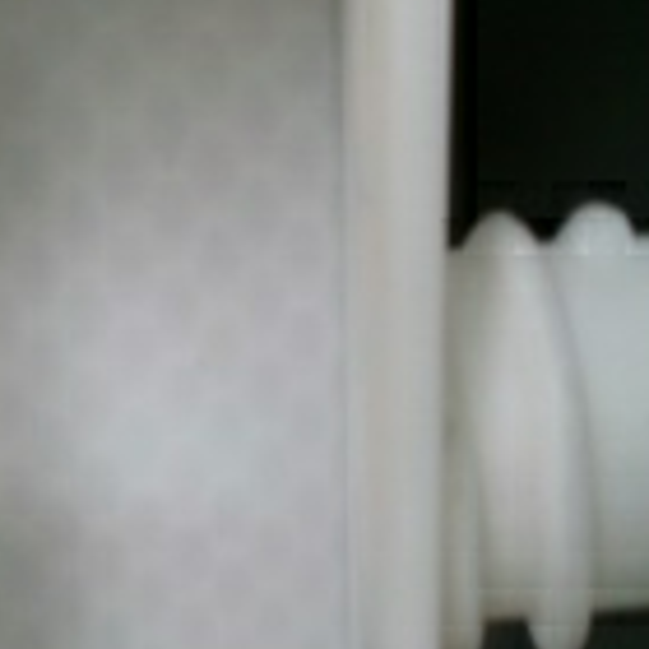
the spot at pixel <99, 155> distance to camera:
9.2 centimeters.
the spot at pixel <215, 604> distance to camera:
10.5 centimeters.
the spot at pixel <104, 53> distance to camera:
9.0 centimeters.
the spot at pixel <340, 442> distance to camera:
10.2 centimeters.
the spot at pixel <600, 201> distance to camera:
10.2 centimeters.
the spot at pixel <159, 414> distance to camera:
10.0 centimeters.
